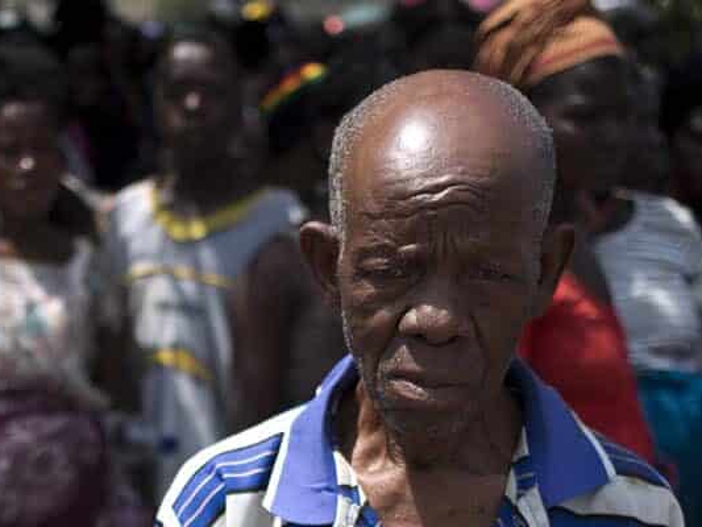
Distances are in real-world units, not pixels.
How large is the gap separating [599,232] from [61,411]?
1.43 meters

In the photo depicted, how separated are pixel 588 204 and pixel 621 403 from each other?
546mm

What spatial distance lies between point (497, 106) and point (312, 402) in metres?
0.42

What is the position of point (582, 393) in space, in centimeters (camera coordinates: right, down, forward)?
(39, 22, 360)

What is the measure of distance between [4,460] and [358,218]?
9.34 feet

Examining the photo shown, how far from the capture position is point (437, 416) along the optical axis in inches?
86.0

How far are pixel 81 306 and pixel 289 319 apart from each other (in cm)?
51

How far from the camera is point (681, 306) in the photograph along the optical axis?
4302 mm

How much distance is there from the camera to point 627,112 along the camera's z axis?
393 centimetres

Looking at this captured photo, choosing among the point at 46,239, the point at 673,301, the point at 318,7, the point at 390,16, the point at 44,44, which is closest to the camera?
the point at 673,301

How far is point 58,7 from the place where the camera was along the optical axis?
10.9 metres

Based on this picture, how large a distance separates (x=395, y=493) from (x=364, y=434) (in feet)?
0.30

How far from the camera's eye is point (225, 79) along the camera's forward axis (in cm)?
572

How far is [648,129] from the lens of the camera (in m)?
4.80

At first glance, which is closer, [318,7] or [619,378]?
[619,378]

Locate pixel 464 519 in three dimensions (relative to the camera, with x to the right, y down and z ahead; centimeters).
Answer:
(12, 28, 228)

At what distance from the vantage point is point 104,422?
5.13 meters

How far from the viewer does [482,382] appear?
86.8 inches

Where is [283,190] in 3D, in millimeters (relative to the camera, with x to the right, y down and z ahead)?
(-192, -209, 6021)

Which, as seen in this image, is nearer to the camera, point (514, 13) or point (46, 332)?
point (514, 13)

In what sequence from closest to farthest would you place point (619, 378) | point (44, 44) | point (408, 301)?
point (408, 301) → point (619, 378) → point (44, 44)

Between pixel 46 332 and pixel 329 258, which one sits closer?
pixel 329 258

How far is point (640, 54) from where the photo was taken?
7854mm
